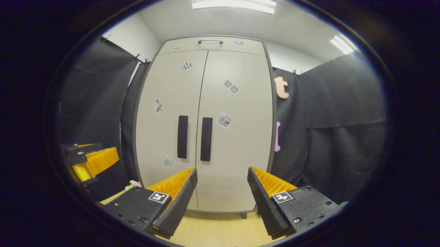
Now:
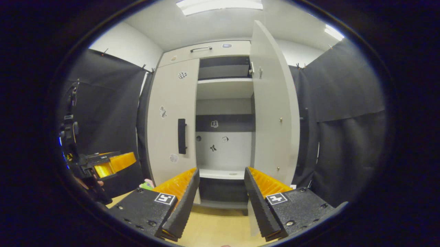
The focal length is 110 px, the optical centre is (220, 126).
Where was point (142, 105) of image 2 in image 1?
[130, 97]
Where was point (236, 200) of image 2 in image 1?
hidden
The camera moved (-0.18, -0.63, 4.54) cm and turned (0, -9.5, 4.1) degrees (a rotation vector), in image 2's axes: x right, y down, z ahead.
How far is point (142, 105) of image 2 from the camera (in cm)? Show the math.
Same point in image 1: (130, 97)
Lens distortion: too large to triangulate
Depth: about 88.6 cm
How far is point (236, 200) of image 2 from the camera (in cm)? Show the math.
Same point in image 1: hidden, so can't triangulate
Depth: about 39.9 cm
